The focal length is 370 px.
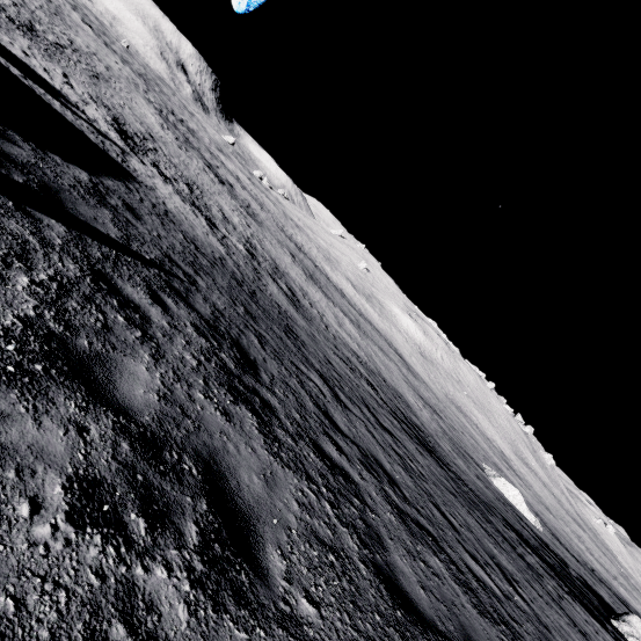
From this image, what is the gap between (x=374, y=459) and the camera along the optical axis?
8.51 m

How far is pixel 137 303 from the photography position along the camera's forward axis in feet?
17.4

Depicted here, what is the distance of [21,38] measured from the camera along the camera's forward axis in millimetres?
19951

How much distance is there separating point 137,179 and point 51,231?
1268 centimetres

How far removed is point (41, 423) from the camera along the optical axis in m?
2.52

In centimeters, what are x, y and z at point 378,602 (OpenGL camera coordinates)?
(59, -281, -385)

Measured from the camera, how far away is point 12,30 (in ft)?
64.6

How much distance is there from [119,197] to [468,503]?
15.6 metres

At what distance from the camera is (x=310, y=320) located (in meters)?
22.9

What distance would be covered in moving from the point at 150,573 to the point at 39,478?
832 millimetres

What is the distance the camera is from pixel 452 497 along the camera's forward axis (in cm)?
1233

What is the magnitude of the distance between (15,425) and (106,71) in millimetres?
46038

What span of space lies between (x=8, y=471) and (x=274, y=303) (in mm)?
15771

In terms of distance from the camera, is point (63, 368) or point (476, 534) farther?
point (476, 534)

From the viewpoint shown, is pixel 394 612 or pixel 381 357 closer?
pixel 394 612

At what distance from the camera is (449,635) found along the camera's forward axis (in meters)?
4.43

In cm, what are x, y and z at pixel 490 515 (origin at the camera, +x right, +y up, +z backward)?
(747, -844, -1631)

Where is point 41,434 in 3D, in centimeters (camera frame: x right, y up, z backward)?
(-175, -71, -246)

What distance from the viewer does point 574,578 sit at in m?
21.7

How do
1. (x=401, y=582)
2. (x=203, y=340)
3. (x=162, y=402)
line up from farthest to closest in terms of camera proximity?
1. (x=203, y=340)
2. (x=401, y=582)
3. (x=162, y=402)

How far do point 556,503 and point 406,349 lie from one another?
133 ft

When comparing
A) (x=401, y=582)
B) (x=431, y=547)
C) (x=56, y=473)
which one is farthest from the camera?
(x=431, y=547)

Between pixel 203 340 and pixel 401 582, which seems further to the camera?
pixel 203 340
